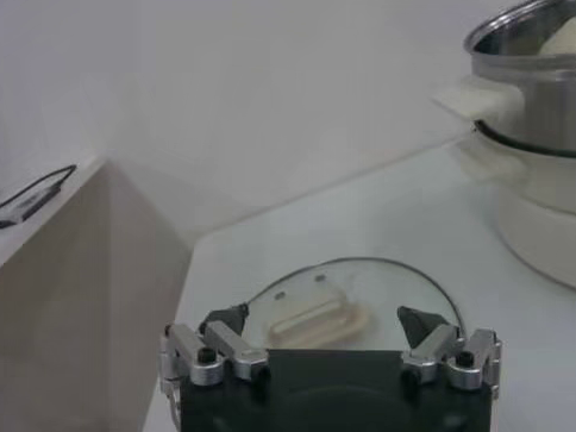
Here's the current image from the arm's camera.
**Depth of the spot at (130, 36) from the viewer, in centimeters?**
about 58.5 cm

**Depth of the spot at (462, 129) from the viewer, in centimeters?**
about 67.1 cm

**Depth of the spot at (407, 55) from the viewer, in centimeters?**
about 61.1 cm

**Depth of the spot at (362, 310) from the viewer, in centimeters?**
about 38.2 cm

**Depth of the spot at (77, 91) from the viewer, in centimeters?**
about 61.9 cm

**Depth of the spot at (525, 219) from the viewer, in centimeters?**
about 35.1 cm

